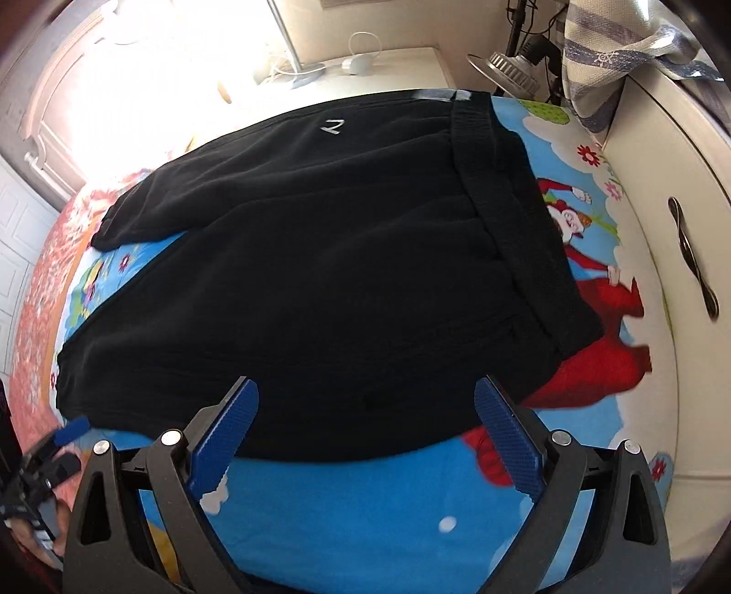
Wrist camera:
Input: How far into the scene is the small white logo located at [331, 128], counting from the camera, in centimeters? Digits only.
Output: 29.9
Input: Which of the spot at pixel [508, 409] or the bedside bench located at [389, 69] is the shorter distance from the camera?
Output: spot at pixel [508, 409]
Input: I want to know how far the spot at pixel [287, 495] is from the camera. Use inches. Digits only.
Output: 6.7
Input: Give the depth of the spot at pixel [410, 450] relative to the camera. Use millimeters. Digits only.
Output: 169
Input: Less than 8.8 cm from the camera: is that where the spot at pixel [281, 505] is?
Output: no
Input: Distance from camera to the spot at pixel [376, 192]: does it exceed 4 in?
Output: yes
